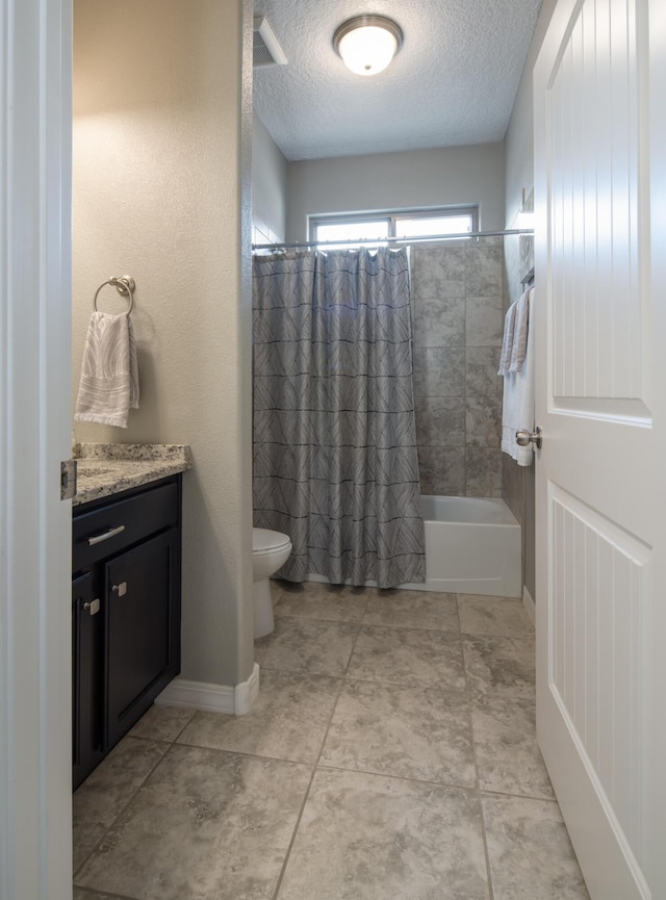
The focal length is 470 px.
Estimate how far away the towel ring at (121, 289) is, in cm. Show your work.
Edges: (92, 297), (134, 297)
Actual size: about 13.9 cm
Size in the image = 134 - 92 = 42 px
Depth = focal length * actual size / size in the image = 470 * 13.9 / 42 = 155.5 cm
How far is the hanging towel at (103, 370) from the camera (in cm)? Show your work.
Edges: (123, 312), (108, 426)
Actual size: about 37.0 cm
Size in the image = sqrt((123 - 108)^2 + (426 - 312)^2) = 115 px
Depth = focal length * actual size / size in the image = 470 * 37.0 / 115 = 151.2 cm
